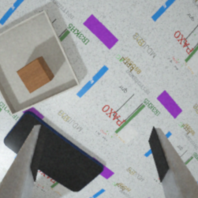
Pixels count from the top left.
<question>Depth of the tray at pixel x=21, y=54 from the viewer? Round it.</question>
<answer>25 cm.</answer>
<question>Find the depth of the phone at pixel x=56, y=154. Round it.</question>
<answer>30 cm.</answer>
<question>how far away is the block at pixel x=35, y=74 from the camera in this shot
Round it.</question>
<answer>23 cm.</answer>
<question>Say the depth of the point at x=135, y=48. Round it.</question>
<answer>27 cm.</answer>
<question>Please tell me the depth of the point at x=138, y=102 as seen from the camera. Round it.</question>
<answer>29 cm.</answer>
